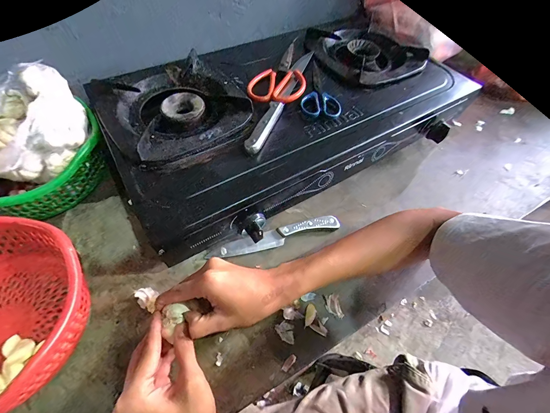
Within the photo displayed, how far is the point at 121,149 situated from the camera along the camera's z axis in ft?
1.200

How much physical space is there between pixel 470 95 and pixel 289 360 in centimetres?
57.7

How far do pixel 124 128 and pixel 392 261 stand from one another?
0.430 meters

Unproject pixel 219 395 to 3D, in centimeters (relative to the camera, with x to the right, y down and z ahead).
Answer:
(-6.3, 21.5, 29.6)

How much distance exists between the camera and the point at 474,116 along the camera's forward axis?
610mm

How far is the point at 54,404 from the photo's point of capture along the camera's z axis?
0.282 metres

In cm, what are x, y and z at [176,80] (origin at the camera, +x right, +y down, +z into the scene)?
(-17.6, -22.5, 46.2)

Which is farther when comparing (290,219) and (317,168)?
(290,219)

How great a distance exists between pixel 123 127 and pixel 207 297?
0.285 metres

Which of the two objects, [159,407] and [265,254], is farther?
[265,254]

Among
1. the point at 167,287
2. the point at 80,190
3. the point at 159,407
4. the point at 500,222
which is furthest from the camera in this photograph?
the point at 80,190

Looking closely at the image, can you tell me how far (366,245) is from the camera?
1.136 ft

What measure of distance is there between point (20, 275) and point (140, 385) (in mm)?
261

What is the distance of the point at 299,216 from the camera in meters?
0.429

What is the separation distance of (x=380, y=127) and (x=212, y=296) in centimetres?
37.8

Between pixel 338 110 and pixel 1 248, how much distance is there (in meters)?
0.525

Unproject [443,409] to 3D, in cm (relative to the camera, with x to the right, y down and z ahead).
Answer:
(25.5, 30.9, 39.4)

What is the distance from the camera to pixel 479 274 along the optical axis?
9.95 inches

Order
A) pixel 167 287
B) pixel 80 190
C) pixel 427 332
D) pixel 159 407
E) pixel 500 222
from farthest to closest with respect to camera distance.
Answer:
pixel 427 332 → pixel 80 190 → pixel 167 287 → pixel 500 222 → pixel 159 407

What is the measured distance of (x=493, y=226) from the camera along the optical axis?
0.890ft

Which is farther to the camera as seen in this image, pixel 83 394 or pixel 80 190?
pixel 80 190

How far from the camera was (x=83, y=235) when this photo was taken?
0.392 meters

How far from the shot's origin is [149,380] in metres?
0.245
